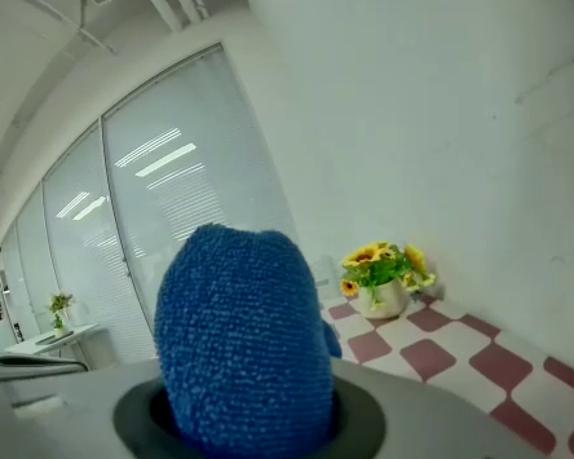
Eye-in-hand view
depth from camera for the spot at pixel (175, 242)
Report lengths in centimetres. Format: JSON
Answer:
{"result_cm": 98.6}
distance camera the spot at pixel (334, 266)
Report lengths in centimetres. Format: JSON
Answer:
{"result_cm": 91.5}
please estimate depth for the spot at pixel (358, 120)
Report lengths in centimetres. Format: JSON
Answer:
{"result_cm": 53.6}
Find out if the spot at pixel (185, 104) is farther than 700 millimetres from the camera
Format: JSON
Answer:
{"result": true}
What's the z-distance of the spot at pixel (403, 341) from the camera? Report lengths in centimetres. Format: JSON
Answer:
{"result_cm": 29.0}
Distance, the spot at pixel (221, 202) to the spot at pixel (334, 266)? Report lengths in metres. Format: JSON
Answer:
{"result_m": 0.655}
